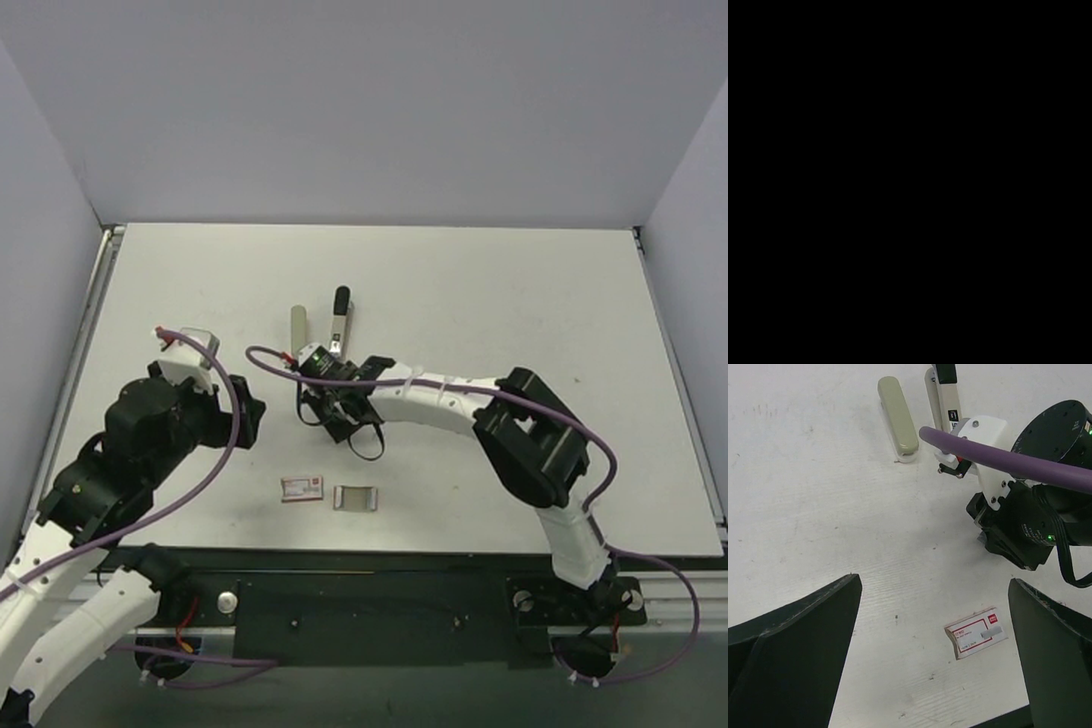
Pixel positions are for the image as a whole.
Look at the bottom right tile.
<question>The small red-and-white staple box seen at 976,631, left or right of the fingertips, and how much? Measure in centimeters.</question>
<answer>4.4 to the right</answer>
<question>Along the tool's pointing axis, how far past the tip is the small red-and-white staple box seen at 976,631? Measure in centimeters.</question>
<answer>6.8</answer>
